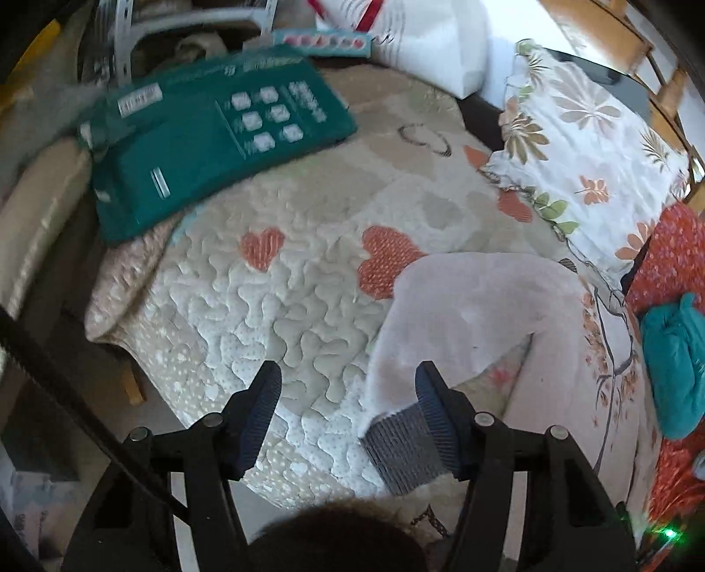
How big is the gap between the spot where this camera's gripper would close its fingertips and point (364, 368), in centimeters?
7.8

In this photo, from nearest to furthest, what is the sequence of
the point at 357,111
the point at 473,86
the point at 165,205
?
the point at 165,205
the point at 357,111
the point at 473,86

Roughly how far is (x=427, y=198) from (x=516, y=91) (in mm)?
401

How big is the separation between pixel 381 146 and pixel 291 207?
0.653ft

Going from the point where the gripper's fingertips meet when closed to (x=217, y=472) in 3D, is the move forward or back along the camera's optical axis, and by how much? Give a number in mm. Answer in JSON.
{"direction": "back", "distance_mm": 78}

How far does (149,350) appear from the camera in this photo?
0.638ft

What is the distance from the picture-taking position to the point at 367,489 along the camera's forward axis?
0.169m

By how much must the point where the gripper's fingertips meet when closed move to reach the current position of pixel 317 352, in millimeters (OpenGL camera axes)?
(-23, -8, -72)

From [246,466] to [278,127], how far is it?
0.321m

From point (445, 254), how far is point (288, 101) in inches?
10.59

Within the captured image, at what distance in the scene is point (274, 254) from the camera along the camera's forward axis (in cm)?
23.1

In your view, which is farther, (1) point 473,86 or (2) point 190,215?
(1) point 473,86

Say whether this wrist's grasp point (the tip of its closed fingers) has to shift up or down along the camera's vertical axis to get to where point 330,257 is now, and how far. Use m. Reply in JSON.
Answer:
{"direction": "up", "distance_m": 0.069}

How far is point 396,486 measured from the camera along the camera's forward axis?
0.171 m

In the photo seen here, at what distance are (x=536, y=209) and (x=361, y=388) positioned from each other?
0.474m

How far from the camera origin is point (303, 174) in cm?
28.6

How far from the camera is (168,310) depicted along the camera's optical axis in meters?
0.193

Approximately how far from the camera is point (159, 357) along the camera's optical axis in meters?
0.190

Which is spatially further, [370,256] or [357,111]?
[357,111]

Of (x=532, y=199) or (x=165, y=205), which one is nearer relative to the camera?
(x=165, y=205)

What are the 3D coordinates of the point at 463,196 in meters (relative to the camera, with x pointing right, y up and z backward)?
(0.172, 0.148, -0.360)

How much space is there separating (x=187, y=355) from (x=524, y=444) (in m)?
0.222

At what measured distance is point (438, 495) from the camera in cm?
17.1

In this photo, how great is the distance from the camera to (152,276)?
0.196m

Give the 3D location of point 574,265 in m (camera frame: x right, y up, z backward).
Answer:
(0.423, 0.056, -0.374)

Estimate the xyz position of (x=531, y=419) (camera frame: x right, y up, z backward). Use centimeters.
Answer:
(18.7, -12.7, -21.0)

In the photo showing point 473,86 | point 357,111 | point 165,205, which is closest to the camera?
point 165,205
